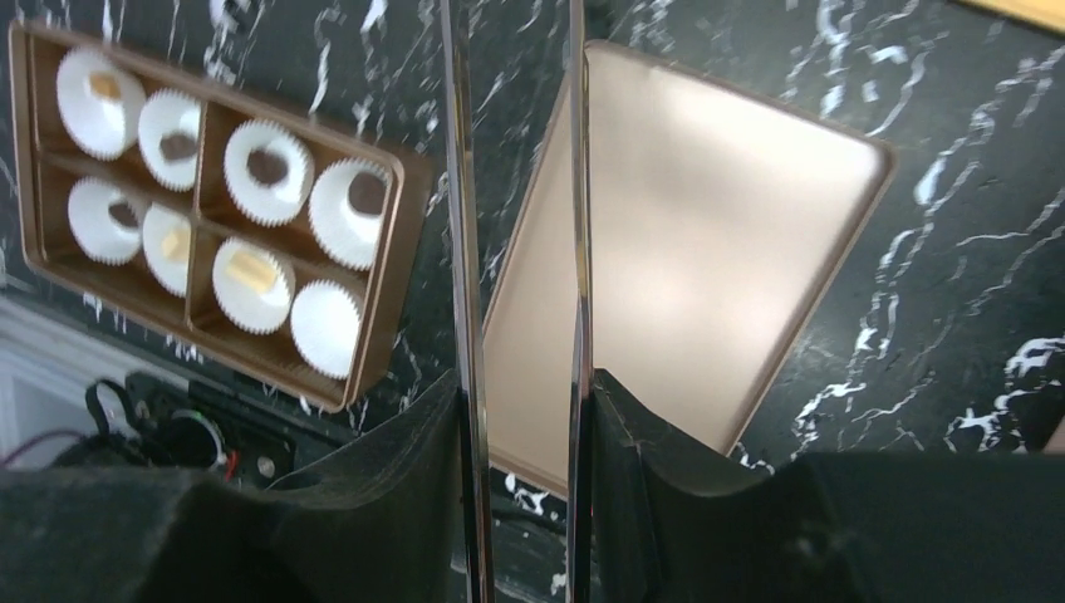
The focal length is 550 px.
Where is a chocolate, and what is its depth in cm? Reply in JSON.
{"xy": [268, 166], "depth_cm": 41.3}
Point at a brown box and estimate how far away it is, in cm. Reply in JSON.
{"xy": [53, 162], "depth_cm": 44.1}
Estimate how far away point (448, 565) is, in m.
0.11
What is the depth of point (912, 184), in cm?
31.9
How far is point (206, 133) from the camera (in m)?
0.39
